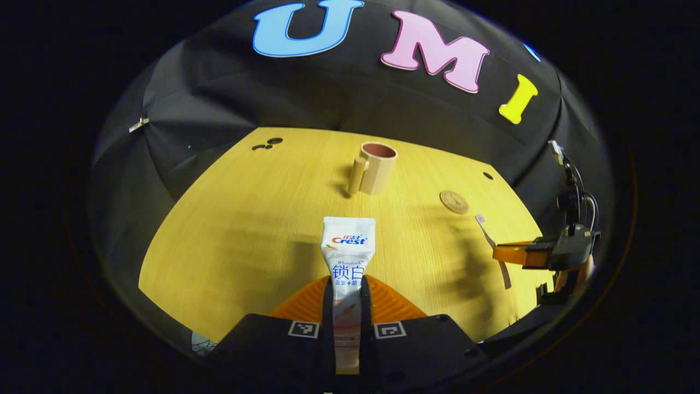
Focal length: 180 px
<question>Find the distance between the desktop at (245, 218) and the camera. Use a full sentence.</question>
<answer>Relative to the camera, the desktop at (245, 218) sits at a depth of 10.8 inches.</answer>
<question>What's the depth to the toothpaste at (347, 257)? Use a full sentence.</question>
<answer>From the viewpoint of this photo, the toothpaste at (347, 257) is 5.2 inches away.</answer>
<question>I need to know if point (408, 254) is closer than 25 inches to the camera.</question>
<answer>yes</answer>
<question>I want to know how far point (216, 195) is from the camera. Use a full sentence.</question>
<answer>The z-distance from the camera to point (216, 195) is 11.8 inches.</answer>
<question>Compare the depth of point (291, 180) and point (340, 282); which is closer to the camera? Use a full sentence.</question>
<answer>Looking at point (291, 180) and point (340, 282), what sits nearer the lens is point (340, 282).</answer>
